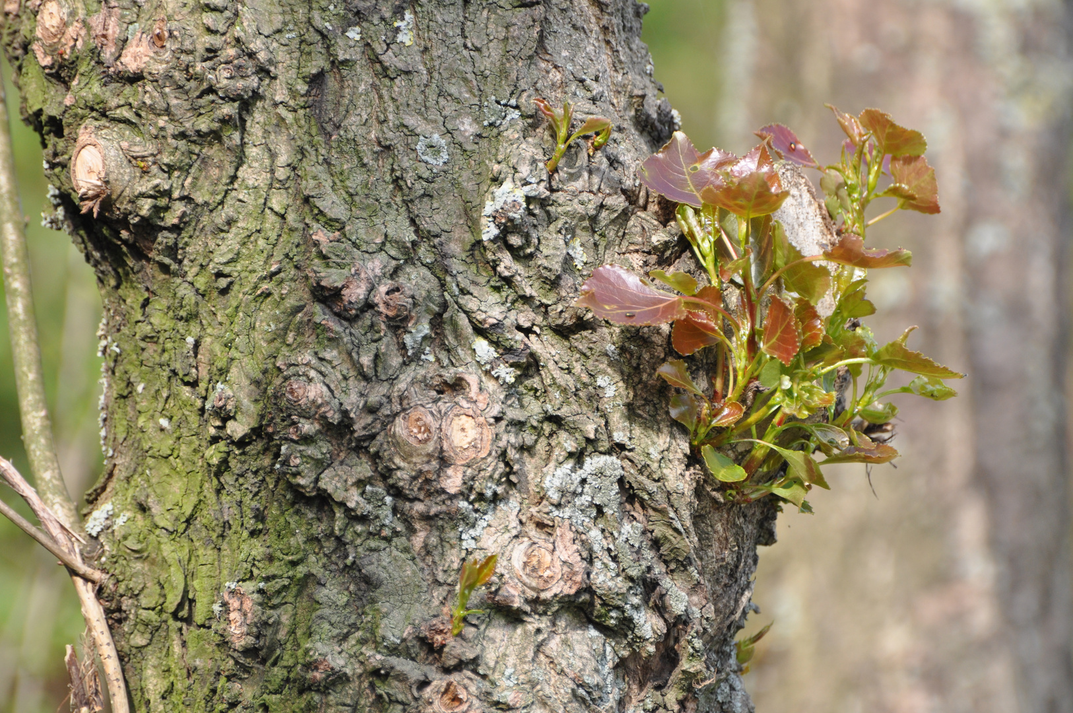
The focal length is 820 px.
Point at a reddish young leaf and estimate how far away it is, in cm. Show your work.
Location: (628, 298)
Endpoints: (582, 286), (685, 313)
Apparent size = √((685 - 582)² + (313 - 286)²) = 106 px
Real size ≈ 3.9 cm
Depth = focal length · real size / apparent size = 820 · 3.9 / 106 = 30.2 cm
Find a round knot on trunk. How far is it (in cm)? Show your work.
Location: (89, 173)
Endpoints: (86, 133), (94, 217)
Apparent size = √((94 - 86)² + (217 - 133)²) = 84 px
Real size ≈ 3.3 cm
Depth = focal length · real size / apparent size = 820 · 3.3 / 84 = 32.2 cm
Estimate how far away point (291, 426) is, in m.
0.305
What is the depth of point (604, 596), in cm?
30.7
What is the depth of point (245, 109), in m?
0.326
